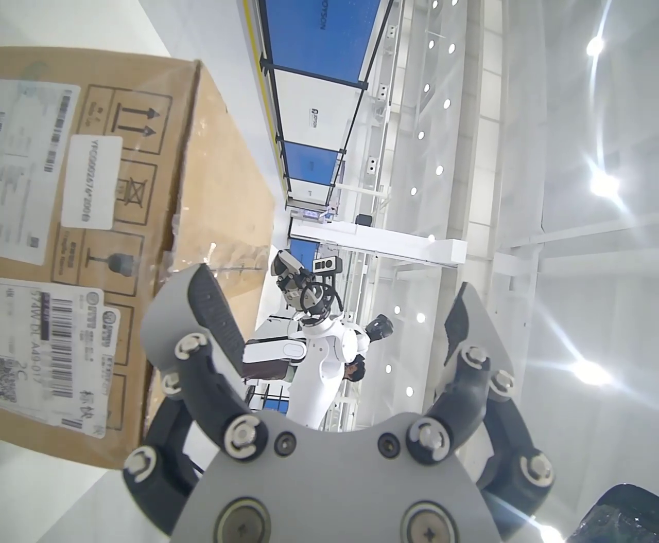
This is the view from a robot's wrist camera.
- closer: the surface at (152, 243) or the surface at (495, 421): The surface at (495, 421).
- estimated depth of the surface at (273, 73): 256.3 cm.
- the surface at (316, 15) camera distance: 192.3 cm.
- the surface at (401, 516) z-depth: 4.4 cm.
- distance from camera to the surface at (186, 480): 6.4 cm.
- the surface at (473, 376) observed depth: 7.2 cm.
